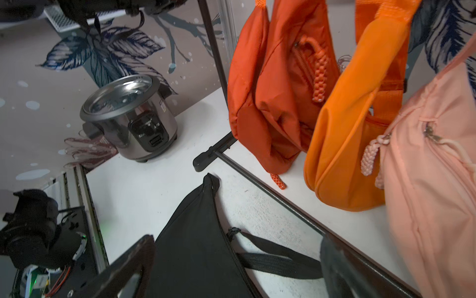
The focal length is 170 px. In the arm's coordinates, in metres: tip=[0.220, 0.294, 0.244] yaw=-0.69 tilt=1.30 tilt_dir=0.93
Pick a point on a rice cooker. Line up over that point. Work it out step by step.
Rice cooker: at (132, 121)
Where the gripper would land: below the image
Error right in the image ≈ -0.277 m
Error up in the image ≈ 0.301 m
Image right, in the arm's axes = (cos(yaw), sin(yaw)) = (cos(-0.69), sin(-0.69)) = (0.771, -0.637)
Image up, in the arm's axes = (-sin(yaw), cos(yaw)) = (0.637, 0.771)
Move = error right × image right + error up × image up = -0.277 × (0.771, -0.637) + 0.301 × (0.637, 0.771) = (-0.022, 0.409) m
Target = tip + move = (0.220, 0.294) + (-0.022, 0.409) = (0.198, 0.703) m
Length of the move = √((-0.022)² + 0.409²) = 0.410 m
Already lined up (within 0.02 m)? 0.410 ≥ 0.02, so no
